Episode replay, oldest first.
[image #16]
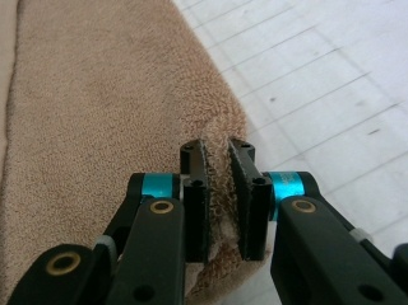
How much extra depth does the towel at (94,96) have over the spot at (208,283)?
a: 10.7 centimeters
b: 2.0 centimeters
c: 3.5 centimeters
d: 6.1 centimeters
d: 6.1 centimeters
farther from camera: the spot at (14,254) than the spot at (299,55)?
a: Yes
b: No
b: No
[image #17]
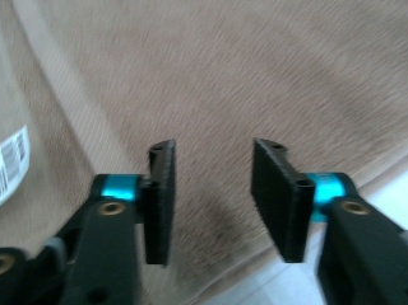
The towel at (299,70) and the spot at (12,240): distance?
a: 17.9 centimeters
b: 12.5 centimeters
a: 17.9 centimeters
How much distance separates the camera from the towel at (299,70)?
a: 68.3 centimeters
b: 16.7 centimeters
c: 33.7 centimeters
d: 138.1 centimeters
b: 16.7 centimeters
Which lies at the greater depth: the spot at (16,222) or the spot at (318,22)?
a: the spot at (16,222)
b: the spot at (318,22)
b: the spot at (318,22)
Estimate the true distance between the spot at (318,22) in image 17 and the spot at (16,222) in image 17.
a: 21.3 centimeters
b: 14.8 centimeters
a: 21.3 centimeters
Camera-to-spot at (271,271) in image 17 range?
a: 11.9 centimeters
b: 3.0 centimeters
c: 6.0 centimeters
a: 11.9 centimeters
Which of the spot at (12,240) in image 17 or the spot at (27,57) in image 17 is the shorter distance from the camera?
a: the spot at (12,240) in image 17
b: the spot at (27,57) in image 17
a: the spot at (12,240) in image 17
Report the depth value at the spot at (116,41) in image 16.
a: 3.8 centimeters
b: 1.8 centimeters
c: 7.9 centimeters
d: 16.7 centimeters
d: 16.7 centimeters
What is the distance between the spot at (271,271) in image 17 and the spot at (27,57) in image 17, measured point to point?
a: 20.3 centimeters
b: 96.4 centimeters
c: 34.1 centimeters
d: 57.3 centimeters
a: 20.3 centimeters
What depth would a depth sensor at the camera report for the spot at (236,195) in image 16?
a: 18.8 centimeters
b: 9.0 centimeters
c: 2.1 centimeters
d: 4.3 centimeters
b: 9.0 centimeters
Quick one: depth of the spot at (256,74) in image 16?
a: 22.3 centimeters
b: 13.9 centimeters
b: 13.9 centimeters
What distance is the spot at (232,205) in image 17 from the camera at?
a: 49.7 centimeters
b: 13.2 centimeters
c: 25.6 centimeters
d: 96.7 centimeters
b: 13.2 centimeters
